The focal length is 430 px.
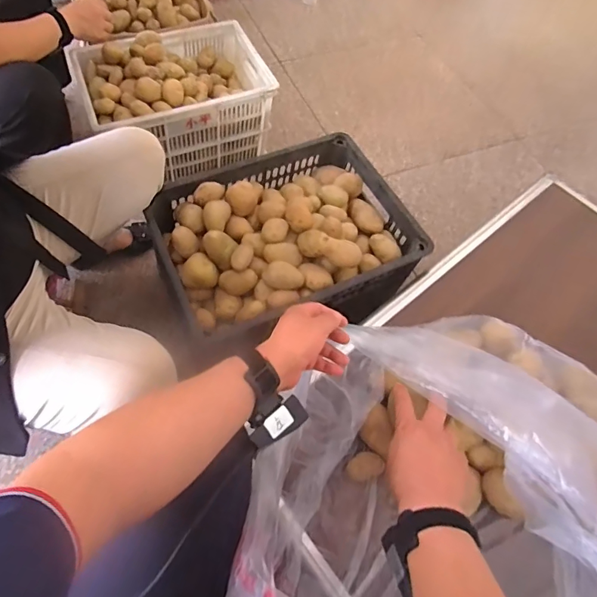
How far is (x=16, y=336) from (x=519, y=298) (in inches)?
33.61

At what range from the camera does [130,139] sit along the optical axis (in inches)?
27.18

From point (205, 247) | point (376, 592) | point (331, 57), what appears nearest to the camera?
point (376, 592)

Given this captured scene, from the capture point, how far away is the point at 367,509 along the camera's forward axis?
0.668 meters

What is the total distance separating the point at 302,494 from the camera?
2.079 ft

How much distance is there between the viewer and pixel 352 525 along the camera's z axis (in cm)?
65.3

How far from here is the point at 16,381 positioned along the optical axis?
0.530m

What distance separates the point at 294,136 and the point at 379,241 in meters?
0.671

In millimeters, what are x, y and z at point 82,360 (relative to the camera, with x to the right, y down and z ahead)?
(-267, 75, 512)

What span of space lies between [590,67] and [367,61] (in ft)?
3.339

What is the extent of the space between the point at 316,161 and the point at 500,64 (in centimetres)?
121.7

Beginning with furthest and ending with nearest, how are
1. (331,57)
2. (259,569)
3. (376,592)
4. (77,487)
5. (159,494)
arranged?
(331,57) > (376,592) > (259,569) > (159,494) > (77,487)

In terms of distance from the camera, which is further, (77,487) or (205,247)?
(205,247)

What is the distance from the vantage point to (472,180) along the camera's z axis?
1.438 metres

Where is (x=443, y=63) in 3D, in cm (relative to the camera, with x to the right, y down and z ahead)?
(56.2, -92.8, 166.0)

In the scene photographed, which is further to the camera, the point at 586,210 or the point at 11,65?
the point at 586,210

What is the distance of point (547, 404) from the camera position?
0.619 metres

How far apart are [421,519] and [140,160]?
2.167ft

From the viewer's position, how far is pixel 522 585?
642mm

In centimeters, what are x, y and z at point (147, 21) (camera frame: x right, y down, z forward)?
(-47.5, -87.1, 120.3)

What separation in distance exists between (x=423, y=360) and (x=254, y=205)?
0.443m

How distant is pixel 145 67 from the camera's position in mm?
999

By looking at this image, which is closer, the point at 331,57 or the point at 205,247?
the point at 205,247
